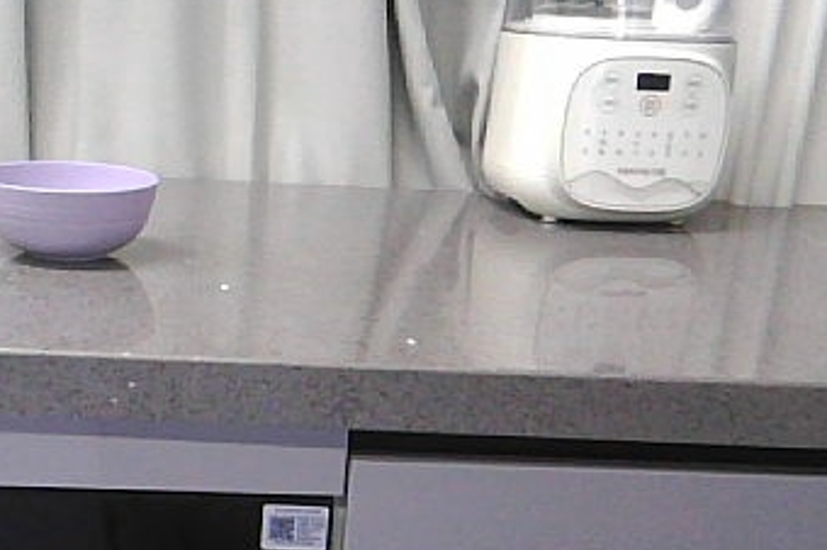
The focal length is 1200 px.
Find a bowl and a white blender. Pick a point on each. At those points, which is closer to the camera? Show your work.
Bowl: at (69, 210), depth ≈ 82.6 cm
White blender: at (609, 113), depth ≈ 105.2 cm
Compare the depths: 82.6 < 105.2
Closer: bowl
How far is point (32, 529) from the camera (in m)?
0.726
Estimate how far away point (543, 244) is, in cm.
102.9
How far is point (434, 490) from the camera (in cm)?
71.9
